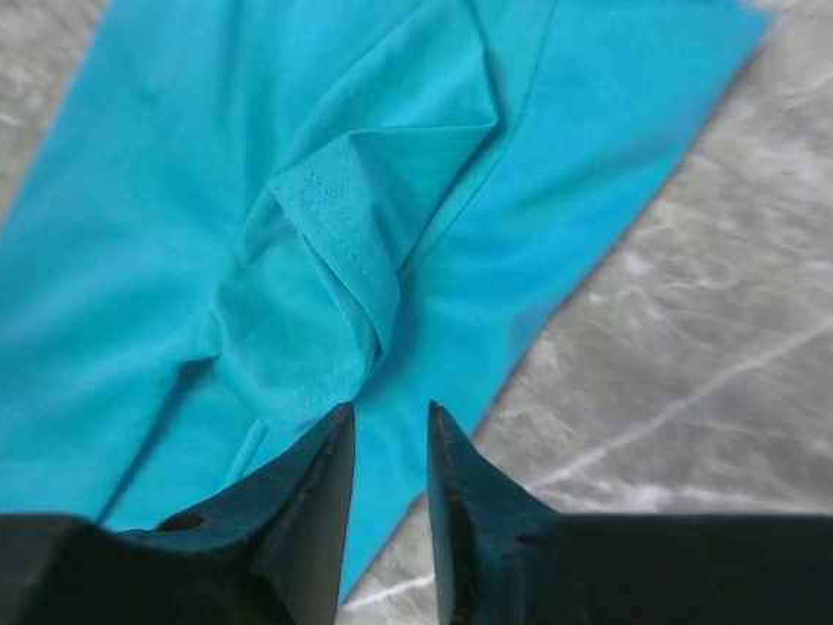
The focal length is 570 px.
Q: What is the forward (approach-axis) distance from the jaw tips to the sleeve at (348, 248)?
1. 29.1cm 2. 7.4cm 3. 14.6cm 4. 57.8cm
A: 2.
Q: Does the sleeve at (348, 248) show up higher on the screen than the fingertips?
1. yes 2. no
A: 1.
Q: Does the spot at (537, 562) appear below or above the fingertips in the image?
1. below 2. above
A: 1.
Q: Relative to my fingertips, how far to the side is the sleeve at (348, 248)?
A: 1.6cm left
